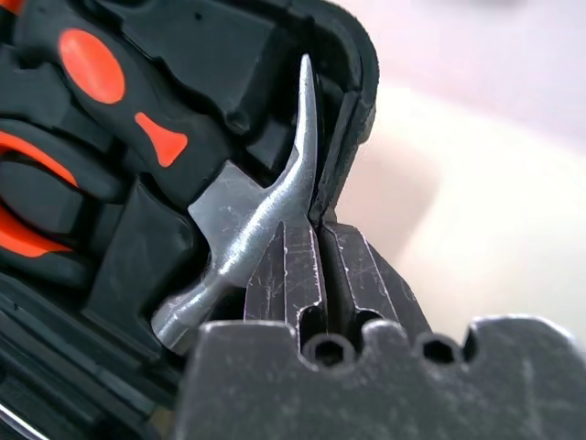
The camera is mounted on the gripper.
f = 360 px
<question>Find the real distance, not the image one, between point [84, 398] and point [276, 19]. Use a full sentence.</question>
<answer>Taking depth into account, point [84, 398] and point [276, 19] are 11.7 cm apart.</answer>
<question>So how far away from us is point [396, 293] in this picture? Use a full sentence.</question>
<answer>The distance between the lens and point [396, 293] is 6.2 cm.</answer>
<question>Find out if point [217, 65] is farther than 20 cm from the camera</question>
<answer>No</answer>
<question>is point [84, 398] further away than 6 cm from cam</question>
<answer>Yes</answer>
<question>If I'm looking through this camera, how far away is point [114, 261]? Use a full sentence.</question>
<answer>The distance between the lens and point [114, 261] is 10.3 cm.</answer>
